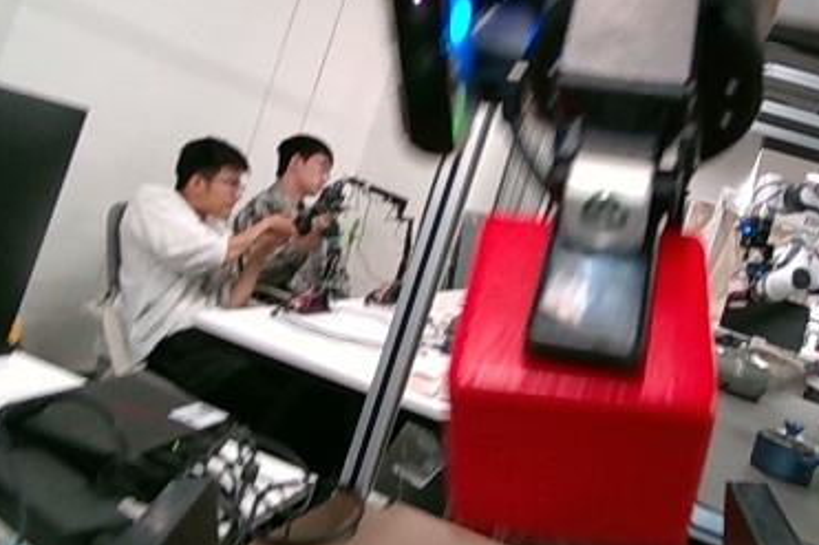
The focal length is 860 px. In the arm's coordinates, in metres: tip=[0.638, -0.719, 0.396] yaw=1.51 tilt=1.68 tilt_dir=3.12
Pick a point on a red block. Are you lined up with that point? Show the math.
Red block: at (583, 385)
Spot straight below the gripper: below the image
Error right in the image ≈ 0.018 m
Error up in the image ≈ 0.043 m
Image right, in the arm's axes = (cos(yaw), sin(yaw)) = (cos(1.51), sin(1.51)) = (0.061, 0.998)
Image up, in the arm's axes = (-sin(yaw), cos(yaw)) = (-0.998, 0.061)
Move = error right · image right + error up · image up = 0.018 · (0.061, 0.998) + 0.043 · (-0.998, 0.061) = (-0.042, 0.021) m
Target = tip + move = (0.638, -0.719) + (-0.042, 0.021) = (0.596, -0.698) m
Length of the move = √((-0.042)² + 0.021²) = 0.047 m
Lined up (within 0.02 m)? 0.047 ≥ 0.02, so no
